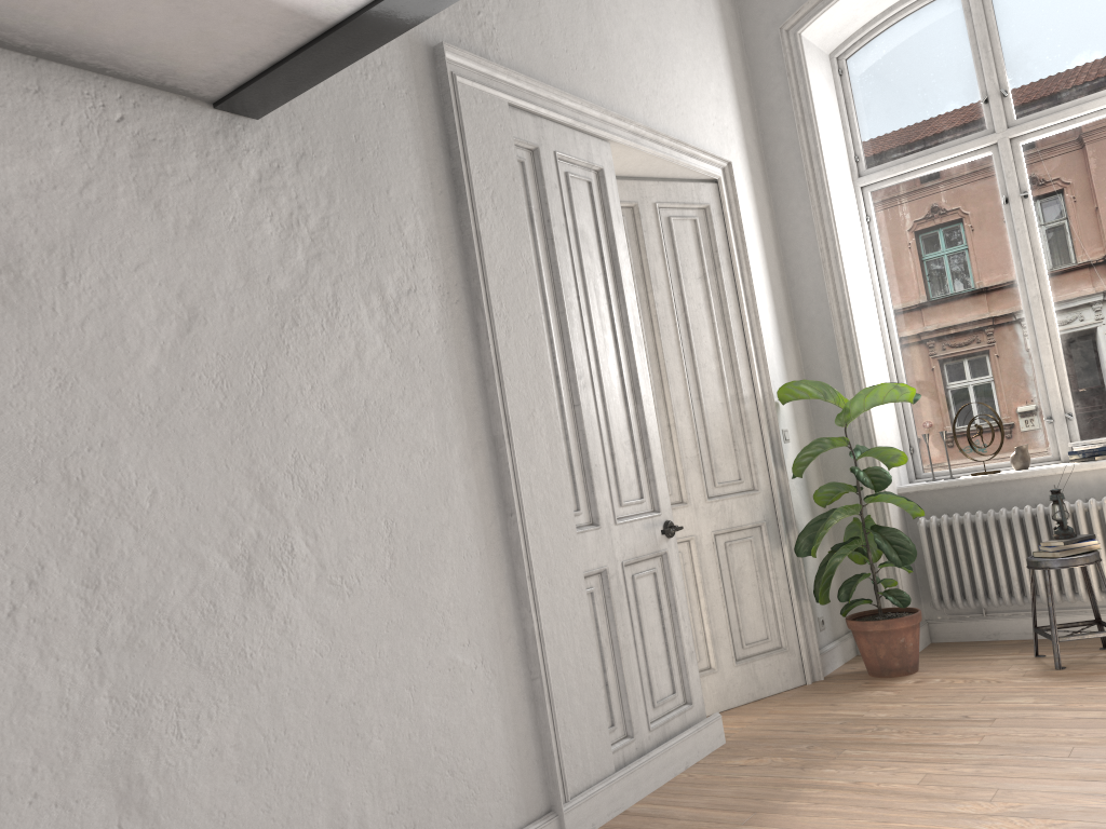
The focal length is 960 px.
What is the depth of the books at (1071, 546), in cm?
483.5
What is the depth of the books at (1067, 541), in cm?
483.6
